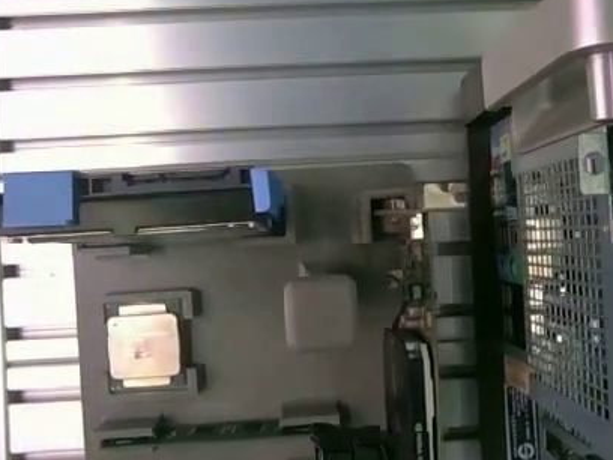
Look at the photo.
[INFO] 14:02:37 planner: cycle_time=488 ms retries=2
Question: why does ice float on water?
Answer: Ice is less dense than liquid water, because water expands as it freezes.

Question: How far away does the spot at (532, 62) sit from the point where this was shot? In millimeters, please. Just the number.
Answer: 258

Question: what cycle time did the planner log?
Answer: The planner logged a cycle time of 488 ms.

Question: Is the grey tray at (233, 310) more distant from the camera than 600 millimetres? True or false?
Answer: false

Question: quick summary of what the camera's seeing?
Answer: A dark grey tray holding a processor and other computer parts sits on a ridged metal surface, with a perforated metal computer part on the right.

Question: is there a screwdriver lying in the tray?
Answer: No, there isn't one.

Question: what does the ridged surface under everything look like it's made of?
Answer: Metal, probably aluminium.

